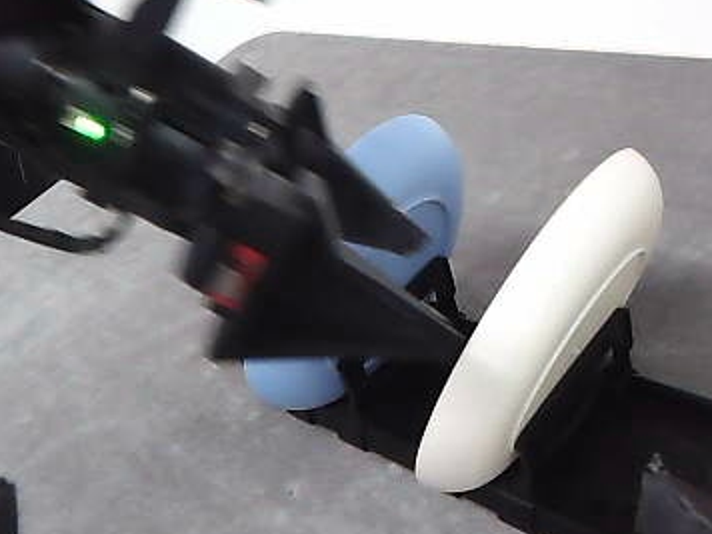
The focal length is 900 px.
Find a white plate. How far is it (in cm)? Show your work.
Pixel: (585, 261)
Edges: (426, 485), (651, 169)
Size in pixels = √((651 - 426)² + (485 - 169)²) = 388 px
Actual size ≈ 17.9 cm
Depth = focal length × actual size / size in pixels = 900 × 17.9 / 388 = 41.5 cm
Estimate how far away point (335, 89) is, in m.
0.966
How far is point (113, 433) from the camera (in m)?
0.665
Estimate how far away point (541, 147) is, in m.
0.764
